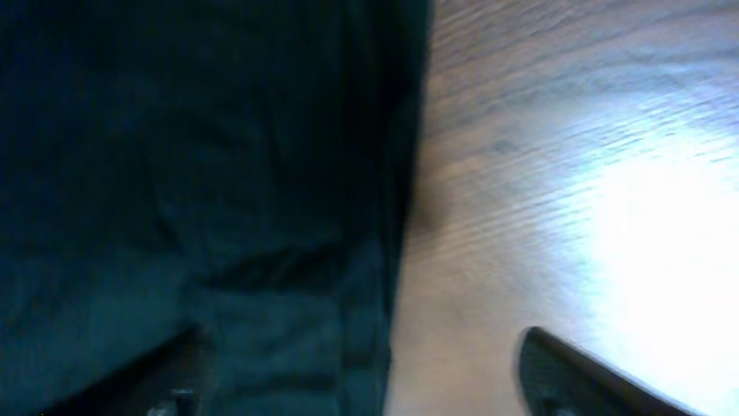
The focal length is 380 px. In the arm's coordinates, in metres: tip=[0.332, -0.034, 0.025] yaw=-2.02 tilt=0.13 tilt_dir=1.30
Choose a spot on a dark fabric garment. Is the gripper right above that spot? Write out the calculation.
Dark fabric garment: pixel (209, 117)
Where the gripper would land: (379, 267)
Gap right in the image ~ -0.052 m
Gap up in the image ~ 0.048 m
Image right, in the arm's axes = (cos(yaw), sin(yaw)) = (cos(-2.02), sin(-2.02)) = (-0.434, -0.901)
Image up, in the arm's axes = (-sin(yaw), cos(yaw)) = (0.901, -0.434)
Move = gap right * image right + gap up * image up = -0.052 * (-0.434, -0.901) + 0.048 * (0.901, -0.434) = (0.066, 0.026) m
Target = tip + move = (0.332, -0.034) + (0.066, 0.026) = (0.398, -0.008) m
Length of the move = sqrt(0.066**2 + 0.026**2) = 0.071 m
Lined up (within 0.02 m)? 0.071 >= 0.02, so no
